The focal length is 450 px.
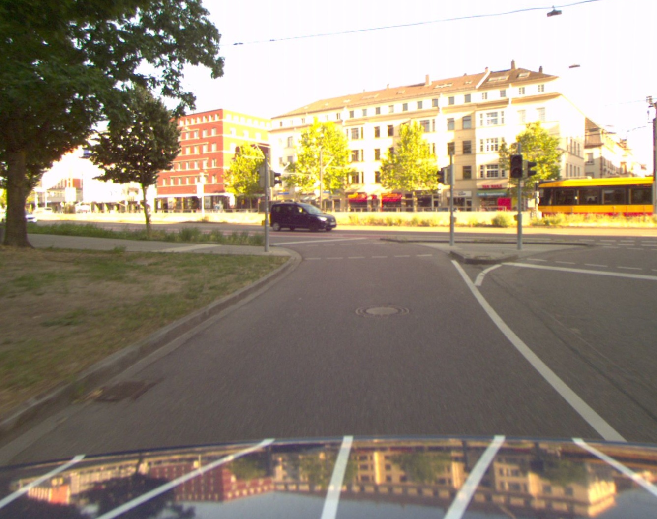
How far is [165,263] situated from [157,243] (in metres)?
7.67

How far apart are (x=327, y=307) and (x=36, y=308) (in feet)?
15.1

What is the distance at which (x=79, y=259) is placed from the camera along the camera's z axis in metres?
13.4

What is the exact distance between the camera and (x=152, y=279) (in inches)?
400

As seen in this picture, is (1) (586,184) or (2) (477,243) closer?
(2) (477,243)

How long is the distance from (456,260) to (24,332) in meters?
9.97

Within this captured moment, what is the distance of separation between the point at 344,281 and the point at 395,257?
4549 millimetres

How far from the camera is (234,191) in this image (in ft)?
235

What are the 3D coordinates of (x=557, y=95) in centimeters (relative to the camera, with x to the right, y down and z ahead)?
(2804, -1984, 5135)

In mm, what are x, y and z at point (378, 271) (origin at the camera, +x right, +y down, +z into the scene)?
(1310, 273, 11344)

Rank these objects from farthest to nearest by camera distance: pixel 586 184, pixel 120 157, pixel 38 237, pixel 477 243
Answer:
pixel 586 184
pixel 38 237
pixel 120 157
pixel 477 243

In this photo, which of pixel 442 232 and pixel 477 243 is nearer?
pixel 477 243

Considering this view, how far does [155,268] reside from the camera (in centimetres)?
1164

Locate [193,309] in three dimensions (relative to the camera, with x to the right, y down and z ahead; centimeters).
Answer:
(-209, 75, 725)

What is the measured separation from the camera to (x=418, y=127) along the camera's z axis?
182 ft

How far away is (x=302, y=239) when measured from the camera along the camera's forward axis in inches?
880

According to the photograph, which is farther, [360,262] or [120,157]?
[120,157]

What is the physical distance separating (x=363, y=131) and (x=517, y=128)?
22859 millimetres

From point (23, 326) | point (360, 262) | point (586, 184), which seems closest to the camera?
point (23, 326)

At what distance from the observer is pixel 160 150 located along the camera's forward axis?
2086 centimetres

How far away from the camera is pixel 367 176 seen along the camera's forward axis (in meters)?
67.4

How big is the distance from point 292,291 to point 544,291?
483cm

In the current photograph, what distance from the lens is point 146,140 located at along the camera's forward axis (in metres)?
20.7
